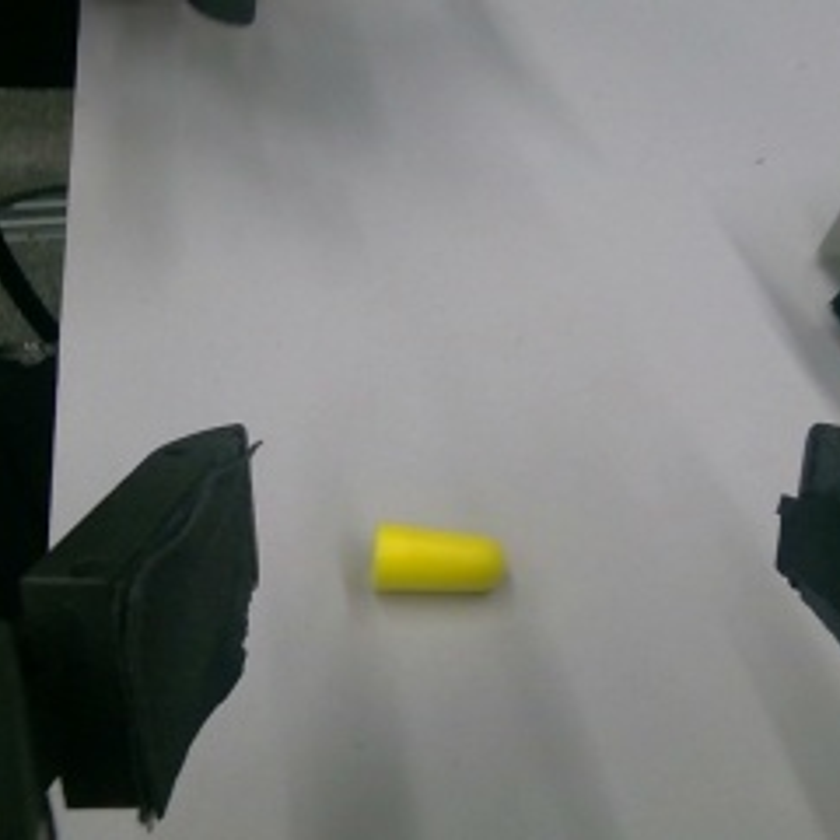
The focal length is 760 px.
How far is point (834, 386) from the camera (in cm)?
18.9
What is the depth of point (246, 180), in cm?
21.0
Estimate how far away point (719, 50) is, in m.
0.287
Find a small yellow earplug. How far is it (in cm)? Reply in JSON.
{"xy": [442, 565], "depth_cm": 13.8}
